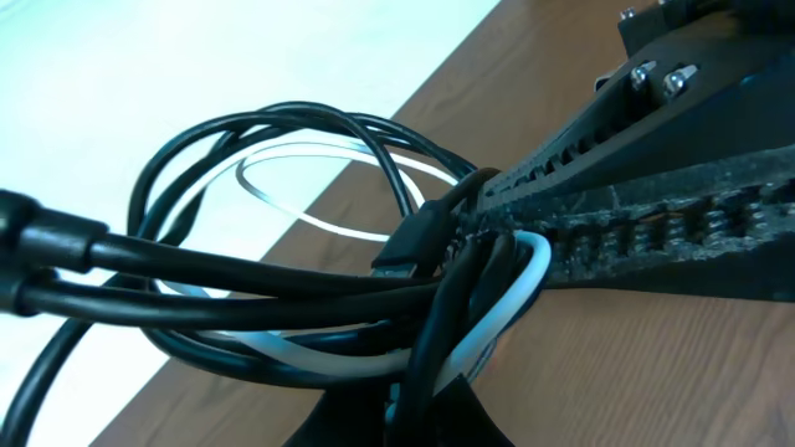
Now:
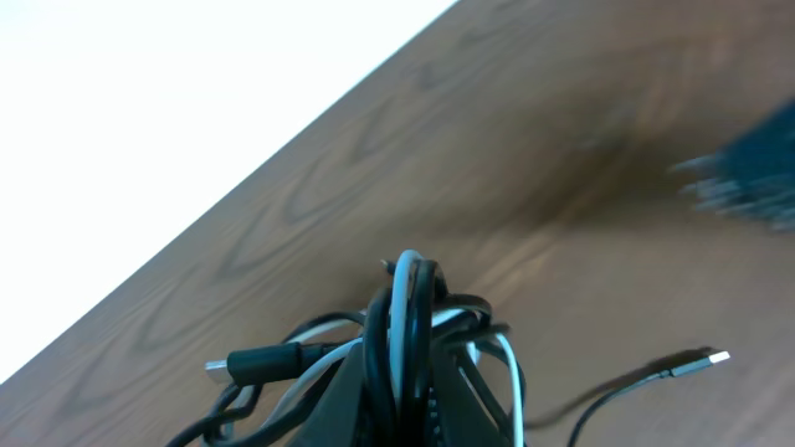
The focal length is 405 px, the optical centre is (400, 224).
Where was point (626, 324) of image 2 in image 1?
[588, 395]
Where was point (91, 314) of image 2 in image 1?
out of view
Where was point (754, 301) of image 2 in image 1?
[698, 354]
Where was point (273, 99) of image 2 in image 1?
[246, 220]
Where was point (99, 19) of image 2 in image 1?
[82, 184]
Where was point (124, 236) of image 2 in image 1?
[114, 370]
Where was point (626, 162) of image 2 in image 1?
hidden
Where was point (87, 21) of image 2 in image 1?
[71, 188]
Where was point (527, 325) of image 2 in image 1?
[497, 409]
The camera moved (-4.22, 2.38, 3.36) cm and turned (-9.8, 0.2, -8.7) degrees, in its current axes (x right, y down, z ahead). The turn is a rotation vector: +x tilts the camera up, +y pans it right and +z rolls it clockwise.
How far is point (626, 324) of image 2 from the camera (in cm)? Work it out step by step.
In image 1: (588, 395)
Lens distortion: small
Without the rotation = (588, 395) rotated by (9.8, -0.2, 8.7) degrees = (554, 342)
Shift in x = 554 - 626 = -72 px
Pixels from centre = 554 - 400 = 154 px
Depth = (focal length * move right - pixels from centre * move ahead) / shift = (405 * (-4.22) - 154 * 3.36) / (-72) = (-1709.1 - 517.44) / (-72) = -2226.54 / (-72) = 30.9 cm
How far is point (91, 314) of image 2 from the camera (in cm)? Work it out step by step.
In image 1: out of view, so can't triangulate
Depth ≈ 46.8 cm
